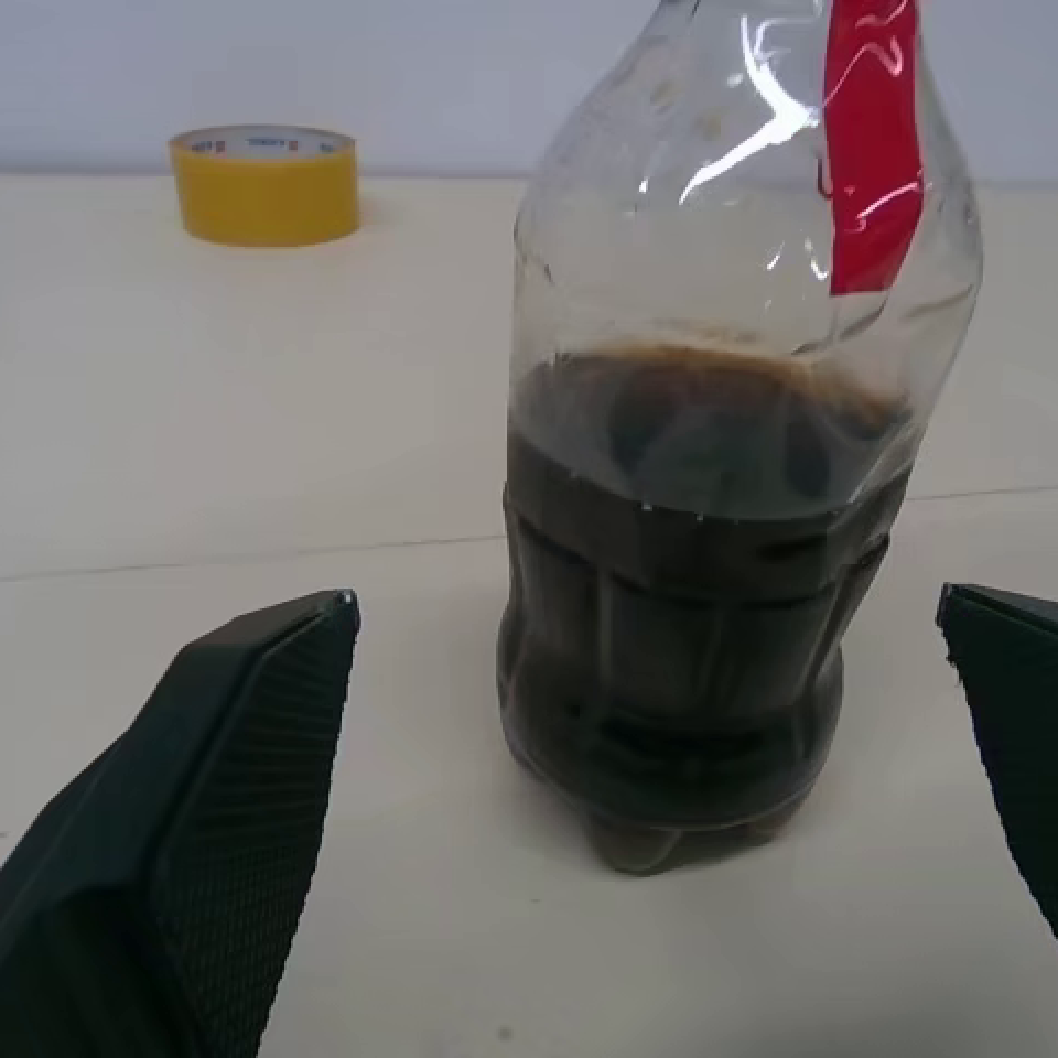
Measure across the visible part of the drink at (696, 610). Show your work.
True size ~ 5.6 cm
Opposite edges: (510, 600), (847, 619)
Size in pixels = sqrt((847 - 510)**2 + (619 - 600)**2) = 338 px
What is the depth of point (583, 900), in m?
0.155
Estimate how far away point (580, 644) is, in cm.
13.8
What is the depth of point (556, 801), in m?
0.171
